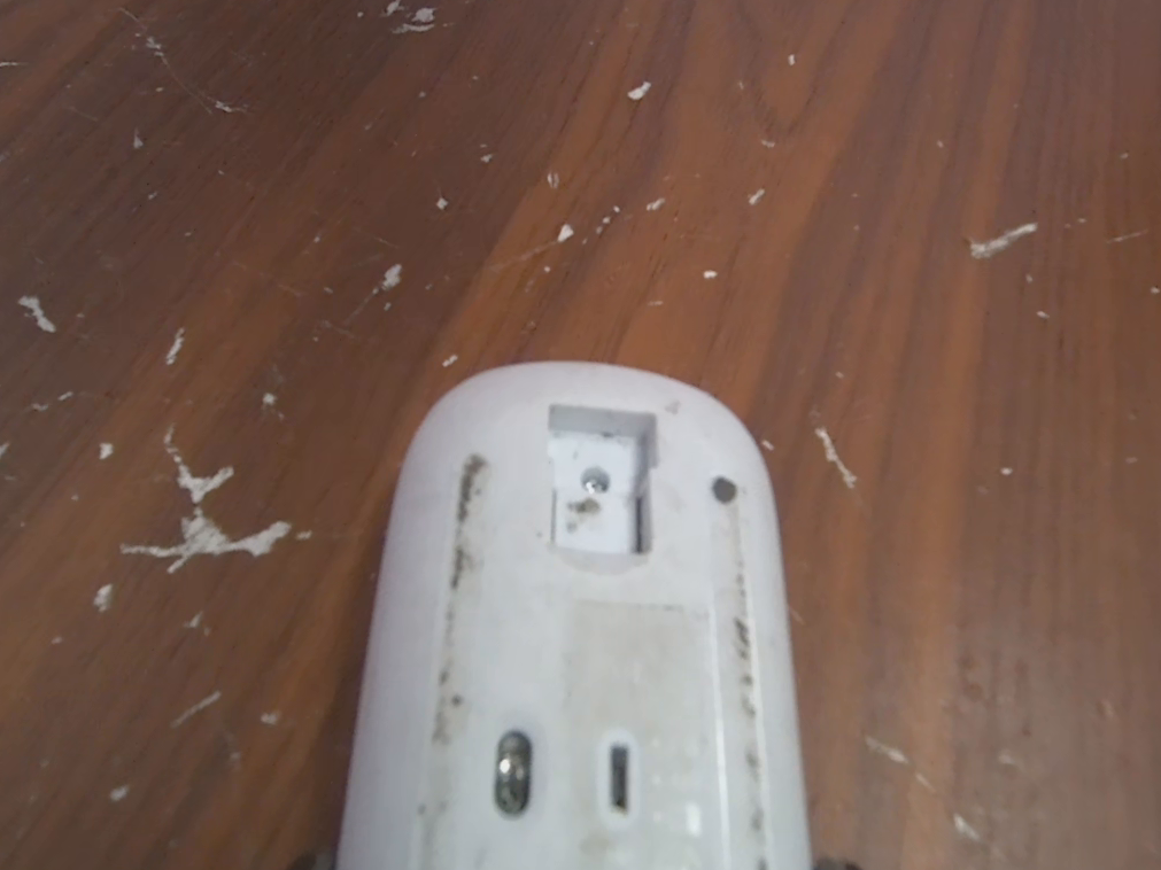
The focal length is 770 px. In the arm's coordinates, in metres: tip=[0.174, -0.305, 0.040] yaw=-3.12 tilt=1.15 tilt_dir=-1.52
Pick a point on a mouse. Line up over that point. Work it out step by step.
Mouse: at (573, 707)
Going straight down, the gripper lands at: (573, 868)
Offset right in the image ≈ 0.001 m
Offset up in the image ≈ 0.013 m
Image right, in the arm's axes = (cos(yaw), sin(yaw)) = (cos(-3.12), sin(-3.12)) = (-1.000, -0.022)
Image up, in the arm's axes = (-sin(yaw), cos(yaw)) = (0.022, -1.000)
Move = offset right * image right + offset up * image up = 0.001 * (-1.000, -0.022) + 0.013 * (0.022, -1.000) = (-0.001, -0.013) m
New position = tip + move = (0.174, -0.305) + (-0.001, -0.013) = (0.173, -0.318) m
Length of the move = sqrt((-0.001)^2 + (-0.013)^2) = 0.013 m
Lined up before the move (within 0.02 m)? 0.013 < 0.02, so yes
